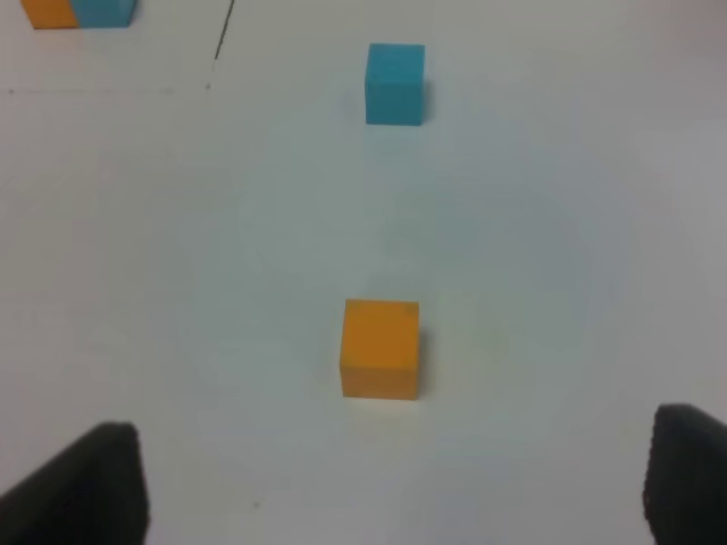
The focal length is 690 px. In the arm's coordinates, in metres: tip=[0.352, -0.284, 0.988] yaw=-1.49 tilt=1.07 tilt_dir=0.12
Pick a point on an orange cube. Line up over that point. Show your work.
Orange cube: at (381, 349)
Going straight down, the gripper lands: below the picture
Gap right in the picture ≈ -0.002 m
Gap up in the picture ≈ 0.140 m
Picture right, in the arm's axes = (cos(yaw), sin(yaw)) = (cos(-1.49), sin(-1.49)) = (0.081, -0.997)
Picture up, in the arm's axes = (-sin(yaw), cos(yaw)) = (0.997, 0.081)
Move = gap right × picture right + gap up × picture up = -0.002 × (0.081, -0.997) + 0.140 × (0.997, 0.081) = (0.139, 0.013) m
Goal = tip + move = (0.352, -0.284) + (0.139, 0.013) = (0.491, -0.271) m
Distance to move = √(0.139² + 0.013²) = 0.140 m
Lined up to begin with (within 0.02 m)? 0.140 ≥ 0.02, so no
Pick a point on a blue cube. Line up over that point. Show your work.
Blue cube: at (397, 83)
Going straight down, the gripper lands: below the picture
Gap right in the picture ≈ 0.016 m
Gap up in the picture ≈ 0.350 m
Picture right, in the arm's axes = (cos(yaw), sin(yaw)) = (cos(-1.49), sin(-1.49)) = (0.081, -0.997)
Picture up, in the arm's axes = (-sin(yaw), cos(yaw)) = (0.997, 0.081)
Move = gap right × picture right + gap up × picture up = 0.016 × (0.081, -0.997) + 0.350 × (0.997, 0.081) = (0.350, 0.012) m
Goal = tip + move = (0.352, -0.284) + (0.350, 0.012) = (0.702, -0.272) m
Distance to move = √(0.350² + 0.012²) = 0.350 m
Lined up to begin with (within 0.02 m)? 0.350 ≥ 0.02, so no
